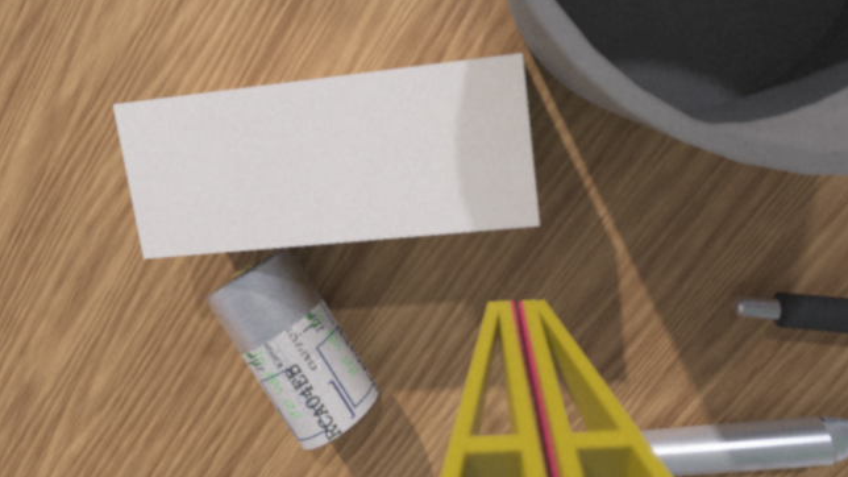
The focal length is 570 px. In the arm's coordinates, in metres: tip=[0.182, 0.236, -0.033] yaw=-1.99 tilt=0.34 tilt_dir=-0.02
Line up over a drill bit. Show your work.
Drill bit: pixel (821, 439)
Where the gripper would land: (518, 221)
Error right in the image ≈ 0.079 m
Error up in the image ≈ -0.057 m
Image right, in the arm's axes = (cos(yaw), sin(yaw)) = (cos(-1.99), sin(-1.99)) = (-0.407, -0.913)
Image up, in the arm's axes = (-sin(yaw), cos(yaw)) = (0.913, -0.407)
Move = error right · image right + error up · image up = 0.079 · (-0.407, -0.913) + (-0.057) · (0.913, -0.407) = (-0.084, -0.049) m
Goal = tip + move = (0.182, 0.236) + (-0.084, -0.049) = (0.098, 0.187) m
Distance to move = √((-0.084)² + (-0.049)²) = 0.097 m
Lined up before moving (within 0.02 m)? 0.097 ≥ 0.02, so no
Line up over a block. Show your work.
Block: pixel (332, 160)
Where the gripper would land: (518, 221)
Error right in the image ≈ -0.042 m
Error up in the image ≈ 0.023 m
Image right, in the arm's axes = (cos(yaw), sin(yaw)) = (cos(-1.99), sin(-1.99)) = (-0.407, -0.913)
Image up, in the arm's axes = (-sin(yaw), cos(yaw)) = (0.913, -0.407)
Move = error right · image right + error up · image up = -0.042 · (-0.407, -0.913) + 0.023 · (0.913, -0.407) = (0.038, 0.029) m
Goal = tip + move = (0.182, 0.236) + (0.038, 0.029) = (0.220, 0.265) m
Distance to move = √(0.038² + 0.029²) = 0.048 m
Lined up before moving (within 0.02 m)? 0.048 ≥ 0.02, so no
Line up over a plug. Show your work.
Plug: pixel (840, 315)
Where the gripper would land: (518, 221)
Error right in the image ≈ 0.082 m
Error up in the image ≈ -0.022 m
Image right, in the arm's axes = (cos(yaw), sin(yaw)) = (cos(-1.99), sin(-1.99)) = (-0.407, -0.913)
Image up, in the arm's axes = (-sin(yaw), cos(yaw)) = (0.913, -0.407)
Move = error right · image right + error up · image up = 0.082 · (-0.407, -0.913) + (-0.022) · (0.913, -0.407) = (-0.053, -0.066) m
Goal = tip + move = (0.182, 0.236) + (-0.053, -0.066) = (0.129, 0.170) m
Distance to move = √((-0.053)² + (-0.066)²) = 0.085 m
Lined up before moving (within 0.02 m)? 0.085 ≥ 0.02, so no
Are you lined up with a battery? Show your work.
Battery: pixel (295, 348)
Where the gripper would land: (518, 221)
Error right in the image ≈ -0.059 m
Error up in the image ≈ -0.028 m
Image right, in the arm's axes = (cos(yaw), sin(yaw)) = (cos(-1.99), sin(-1.99)) = (-0.407, -0.913)
Image up, in the arm's axes = (-sin(yaw), cos(yaw)) = (0.913, -0.407)
Move = error right · image right + error up · image up = -0.059 · (-0.407, -0.913) + (-0.028) · (0.913, -0.407) = (-0.002, 0.065) m
Goal = tip + move = (0.182, 0.236) + (-0.002, 0.065) = (0.180, 0.301) m
Distance to move = √((-0.002)² + 0.065²) = 0.065 m
Lined up (within 0.02 m)? 0.065 ≥ 0.02, so no
